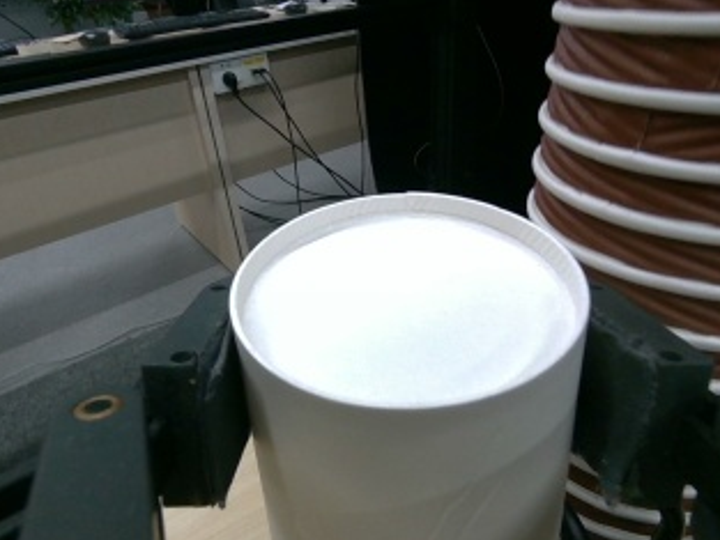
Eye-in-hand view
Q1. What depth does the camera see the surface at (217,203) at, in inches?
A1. 58.9 inches

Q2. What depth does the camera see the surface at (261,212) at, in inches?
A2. 74.9 inches

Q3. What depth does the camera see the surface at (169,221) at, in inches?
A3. 80.1 inches

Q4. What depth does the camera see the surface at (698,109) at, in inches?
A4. 3.8 inches

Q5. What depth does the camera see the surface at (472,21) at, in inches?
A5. 42.3 inches

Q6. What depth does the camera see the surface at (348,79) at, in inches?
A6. 60.3 inches

